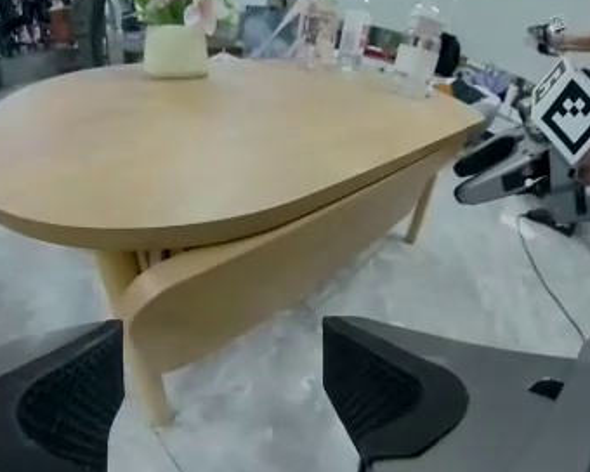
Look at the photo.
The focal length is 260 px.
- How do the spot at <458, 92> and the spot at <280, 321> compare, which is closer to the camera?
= spot at <280, 321>
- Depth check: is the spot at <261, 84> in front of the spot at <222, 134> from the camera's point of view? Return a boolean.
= false
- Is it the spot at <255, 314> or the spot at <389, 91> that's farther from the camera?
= spot at <389, 91>
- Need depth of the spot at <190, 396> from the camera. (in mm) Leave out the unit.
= 423
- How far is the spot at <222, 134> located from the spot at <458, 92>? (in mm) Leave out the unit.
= 2525
